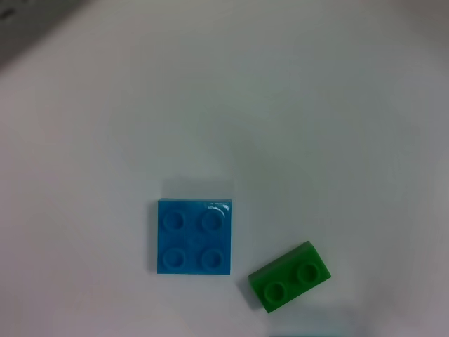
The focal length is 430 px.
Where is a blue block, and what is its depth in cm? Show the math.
Pixel: (194, 238)
Edges: (157, 236), (231, 237)
Span in the image = sqrt((231 - 157)^2 + (237 - 236)^2) = 74 px
Physical span: about 3.1 cm
Distance = focal length * physical span / span in the image = 430 * 3.1 / 74 = 18.0 cm
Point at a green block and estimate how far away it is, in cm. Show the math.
Pixel: (289, 285)
Edges: (256, 295), (320, 258)
Span in the image = sqrt((320 - 256)^2 + (295 - 258)^2) = 74 px
Physical span: about 3.1 cm
Distance = focal length * physical span / span in the image = 430 * 3.1 / 74 = 18.0 cm
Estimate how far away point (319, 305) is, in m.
0.19
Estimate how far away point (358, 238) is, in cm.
18.6
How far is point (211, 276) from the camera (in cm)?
18.8
